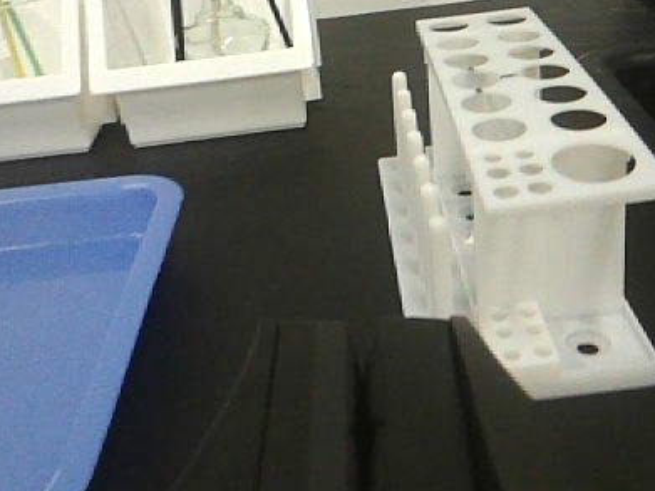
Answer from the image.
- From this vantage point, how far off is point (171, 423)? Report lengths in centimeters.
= 36.5
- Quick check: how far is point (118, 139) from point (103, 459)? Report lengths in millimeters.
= 332
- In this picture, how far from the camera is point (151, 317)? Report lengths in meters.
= 0.434
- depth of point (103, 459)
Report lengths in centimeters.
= 35.4
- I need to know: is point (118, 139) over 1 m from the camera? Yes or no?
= no
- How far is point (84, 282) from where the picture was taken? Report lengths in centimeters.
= 46.8
